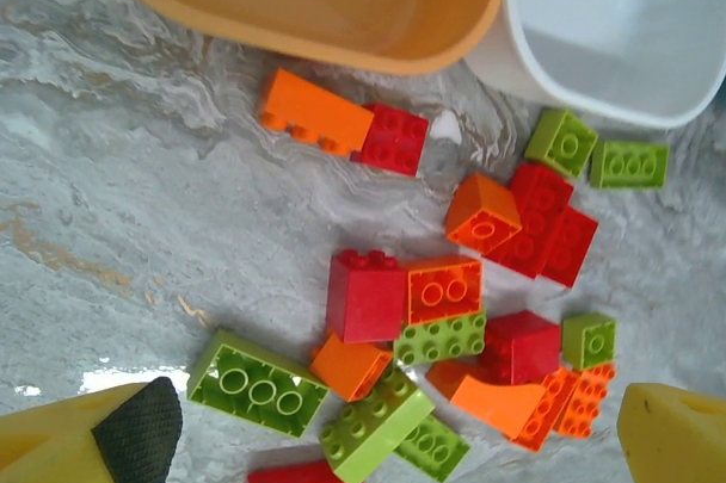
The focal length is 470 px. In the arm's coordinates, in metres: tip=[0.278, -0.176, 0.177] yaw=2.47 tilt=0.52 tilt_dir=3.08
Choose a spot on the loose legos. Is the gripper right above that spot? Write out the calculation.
Loose legos: at (454, 305)
Spot straight below the gripper: (258, 257)
Gap right in the image ≈ 0.106 m
Gap up in the image ≈ -0.034 m
Image right, in the arm's axes = (cos(yaw), sin(yaw)) = (cos(2.47), sin(2.47)) = (-0.783, 0.622)
Image up, in the arm's axes = (-sin(yaw), cos(yaw)) = (-0.622, -0.783)
Move = gap right * image right + gap up * image up = 0.106 * (-0.783, 0.622) + (-0.034) * (-0.622, -0.783) = (-0.062, 0.093) m
Target = tip + move = (0.278, -0.176) + (-0.062, 0.093) = (0.216, -0.083) m
Length of the move = sqrt((-0.062)^2 + 0.093^2) = 0.112 m
Lined up (within 0.02 m)? 0.112 >= 0.02, so no
